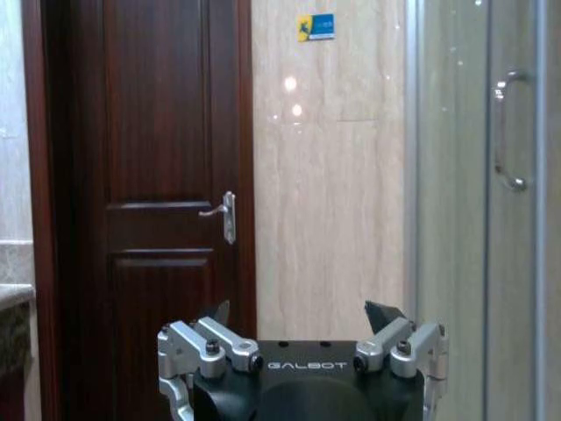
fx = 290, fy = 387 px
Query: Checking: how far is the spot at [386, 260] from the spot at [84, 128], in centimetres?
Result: I get 119.9 centimetres.
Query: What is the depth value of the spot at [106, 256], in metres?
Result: About 1.128 metres from the camera.
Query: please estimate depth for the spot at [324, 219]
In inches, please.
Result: The spot at [324, 219] sits about 37.9 inches away.
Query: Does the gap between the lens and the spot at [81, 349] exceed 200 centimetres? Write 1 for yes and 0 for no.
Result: 0
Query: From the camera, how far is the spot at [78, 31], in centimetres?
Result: Roughly 110.3 centimetres.
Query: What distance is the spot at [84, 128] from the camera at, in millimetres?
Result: Estimated at 1114 millimetres.
